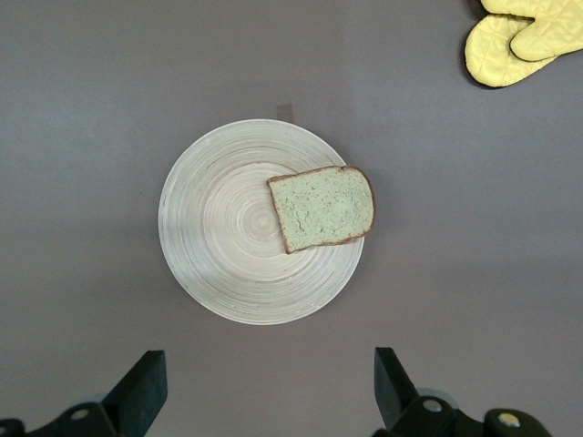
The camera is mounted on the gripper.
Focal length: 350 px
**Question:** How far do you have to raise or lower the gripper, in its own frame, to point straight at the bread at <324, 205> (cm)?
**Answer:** It's 5.7cm up.

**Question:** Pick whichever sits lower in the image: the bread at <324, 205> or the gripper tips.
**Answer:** The gripper tips are lower in the image.

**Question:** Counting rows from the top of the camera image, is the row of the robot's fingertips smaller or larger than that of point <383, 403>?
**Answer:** The row number is smaller for the robot's fingertips.

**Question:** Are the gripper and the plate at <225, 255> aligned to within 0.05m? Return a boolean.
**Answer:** false

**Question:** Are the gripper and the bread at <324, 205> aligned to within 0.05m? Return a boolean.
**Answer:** false

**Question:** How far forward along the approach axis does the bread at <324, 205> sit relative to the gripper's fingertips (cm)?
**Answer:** Looks like 33.9cm.

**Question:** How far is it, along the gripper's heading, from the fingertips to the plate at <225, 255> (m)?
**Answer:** Looks like 0.383m.

